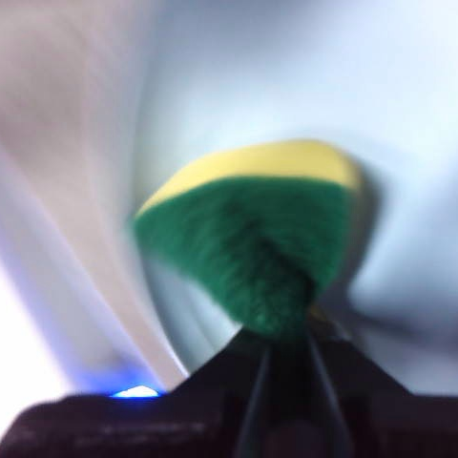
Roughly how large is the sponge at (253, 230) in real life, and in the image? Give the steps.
Actual size ≈ 5.9 cm
Endpoints: (207, 289), (323, 143)
Size in pixels = √((323 - 207)² + (289 - 143)²) = 186 px
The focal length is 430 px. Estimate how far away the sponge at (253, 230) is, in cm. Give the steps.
Distance from the camera = focal length · actual size / size in pixels = 430 · 5.9 / 186 = 13.6 cm
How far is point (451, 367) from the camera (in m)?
0.145
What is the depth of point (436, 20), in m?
0.110
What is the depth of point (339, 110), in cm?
13.0
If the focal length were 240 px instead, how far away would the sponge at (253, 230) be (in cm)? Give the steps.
Distance from the camera = focal length · actual size / size in pixels = 240 · 5.9 / 186 = 7.6 cm
